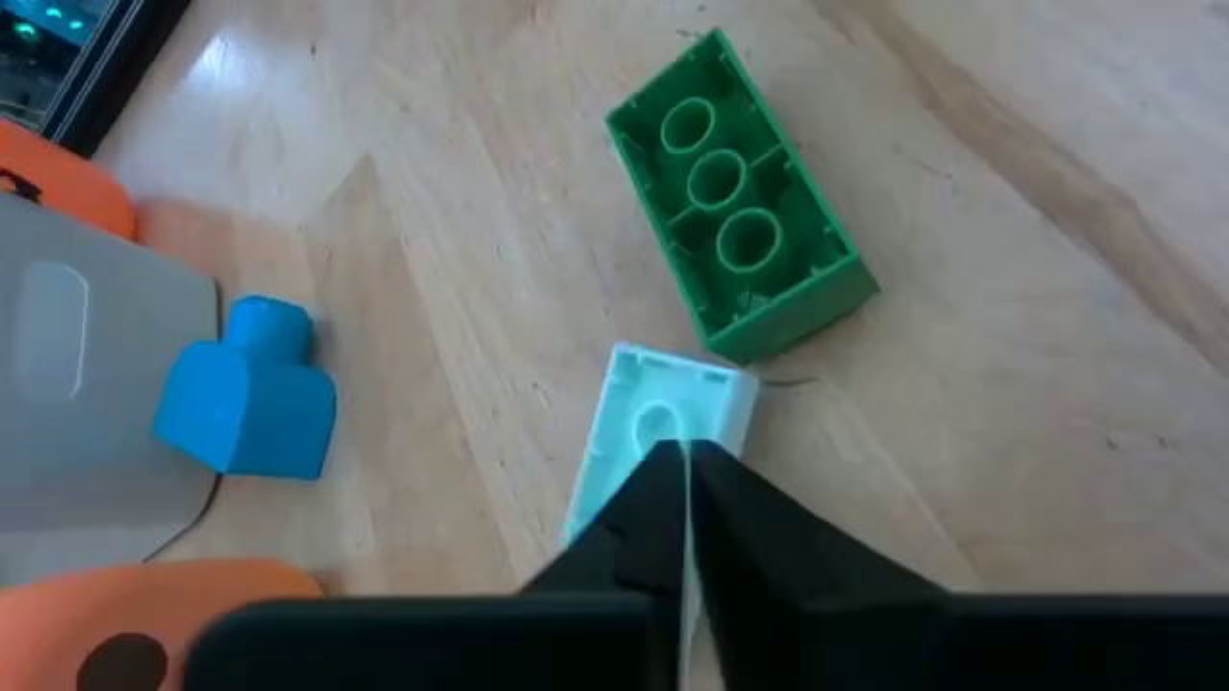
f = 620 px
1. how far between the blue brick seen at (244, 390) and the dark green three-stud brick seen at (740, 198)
Approximately 6.5 in.
